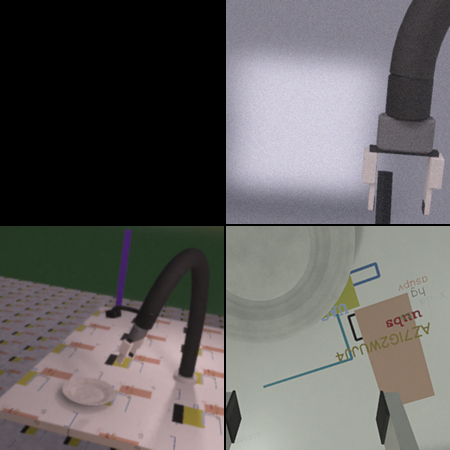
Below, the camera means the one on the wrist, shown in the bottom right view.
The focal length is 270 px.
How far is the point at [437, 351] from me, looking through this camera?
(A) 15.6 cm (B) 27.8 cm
B
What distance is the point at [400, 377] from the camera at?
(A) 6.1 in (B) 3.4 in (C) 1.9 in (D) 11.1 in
D
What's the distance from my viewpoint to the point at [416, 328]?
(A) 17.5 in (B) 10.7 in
B
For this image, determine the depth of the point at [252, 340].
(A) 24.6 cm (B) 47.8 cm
A
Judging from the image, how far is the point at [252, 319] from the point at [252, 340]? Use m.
0.020 m
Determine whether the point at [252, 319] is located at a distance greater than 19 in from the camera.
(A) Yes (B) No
B
